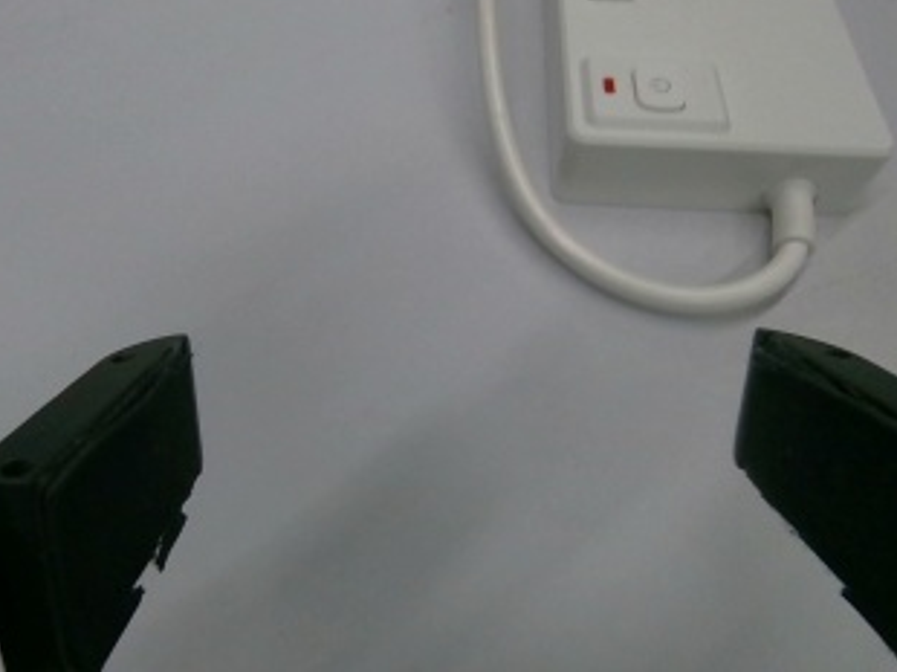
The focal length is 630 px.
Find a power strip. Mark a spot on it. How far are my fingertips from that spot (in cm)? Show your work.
Where the fingertips would meet: pixel (456, 366), depth ≈ 11.4 cm
Power strip: pixel (716, 102), depth ≈ 17.1 cm
Forward = object depth - fingertip depth = 17.1 - 11.4 = 5.7 cm
Right of the fingertips ≈ 7.6 cm
Down from the fingertips ≈ -6.8 cm
Straight-line distance = √(forward² + right² + down²) = √(5.7² + 7.6² + (-6.8)²) = 11.7 cm
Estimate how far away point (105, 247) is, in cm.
18.5
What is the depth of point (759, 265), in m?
0.17
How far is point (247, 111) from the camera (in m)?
0.21
